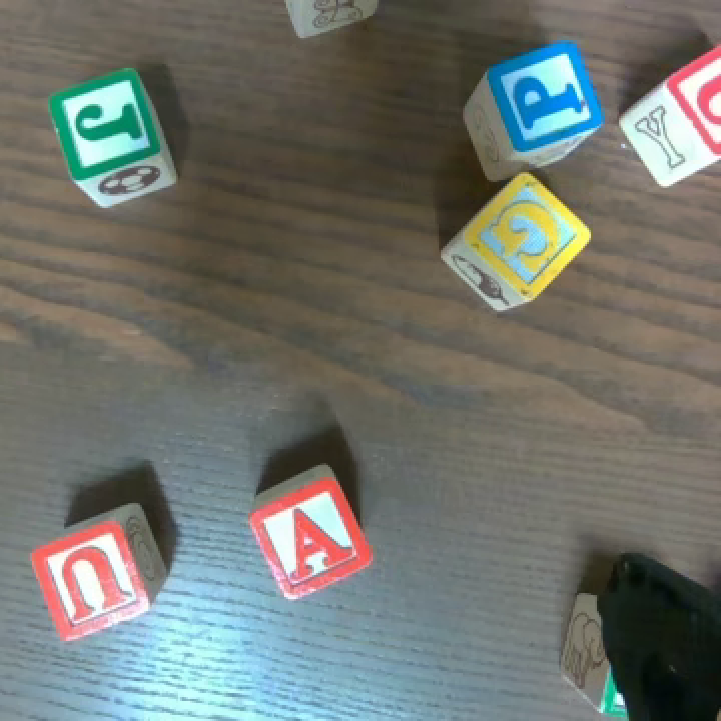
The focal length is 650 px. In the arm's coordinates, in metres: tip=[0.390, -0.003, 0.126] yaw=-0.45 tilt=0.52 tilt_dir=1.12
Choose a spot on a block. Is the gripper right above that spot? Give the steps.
Block: at (719, 101)
Spot straight below the gripper: (273, 490)
Error right in the image ≈ 0.138 m
Error up in the image ≈ 0.122 m
Image right, in the arm's axes = (cos(yaw), sin(yaw)) = (cos(-0.45), sin(-0.45)) = (0.900, -0.435)
Image up, in the arm's axes = (-sin(yaw), cos(yaw)) = (0.435, 0.900)
Move = error right × image right + error up × image up = 0.138 × (0.900, -0.435) + 0.122 × (0.435, 0.900) = (0.177, 0.050) m
Goal = tip + move = (0.390, -0.003) + (0.177, 0.050) = (0.567, 0.047) m
Distance to move = √(0.177² + 0.050²) = 0.184 m
Lined up (within 0.02 m)? 0.184 ≥ 0.02, so no
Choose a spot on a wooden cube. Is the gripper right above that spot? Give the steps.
Wooden cube: at (523, 239)
Spot straight below the gripper: (273, 490)
Error right in the image ≈ 0.076 m
Error up in the image ≈ 0.078 m
Image right, in the arm's axes = (cos(yaw), sin(yaw)) = (cos(-0.45), sin(-0.45)) = (0.900, -0.435)
Image up, in the arm's axes = (-sin(yaw), cos(yaw)) = (0.435, 0.900)
Move = error right × image right + error up × image up = 0.076 × (0.900, -0.435) + 0.078 × (0.435, 0.900) = (0.102, 0.037) m
Goal = tip + move = (0.390, -0.003) + (0.102, 0.037) = (0.492, 0.034) m
Distance to move = √(0.102² + 0.037²) = 0.109 m
Lined up (within 0.02 m)? 0.109 ≥ 0.02, so no
